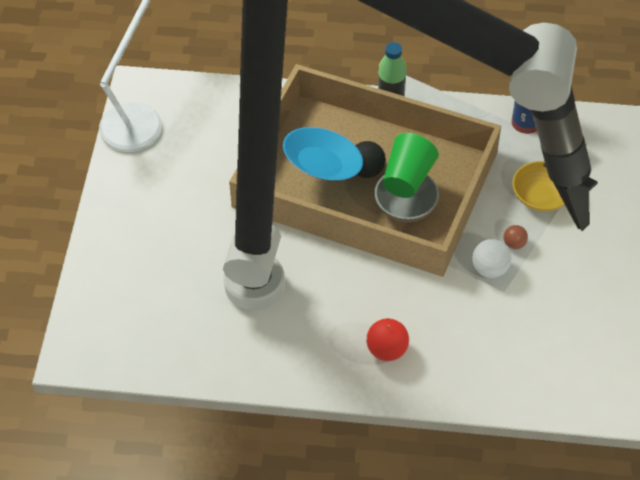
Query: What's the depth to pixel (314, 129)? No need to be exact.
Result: 2.5 metres
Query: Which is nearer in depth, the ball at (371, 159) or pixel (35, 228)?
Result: the ball at (371, 159)
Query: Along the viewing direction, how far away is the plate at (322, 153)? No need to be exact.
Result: 2.5 metres
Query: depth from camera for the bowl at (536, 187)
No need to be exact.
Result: 2.6 metres
